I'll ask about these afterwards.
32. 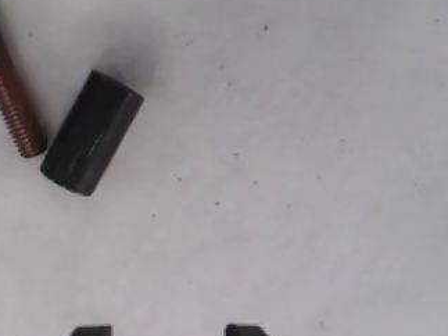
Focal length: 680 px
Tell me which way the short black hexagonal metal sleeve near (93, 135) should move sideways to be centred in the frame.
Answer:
Right
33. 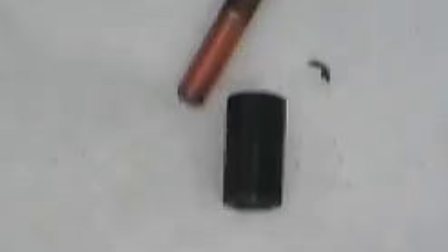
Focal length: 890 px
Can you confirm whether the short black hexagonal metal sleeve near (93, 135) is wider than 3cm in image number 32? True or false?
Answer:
False
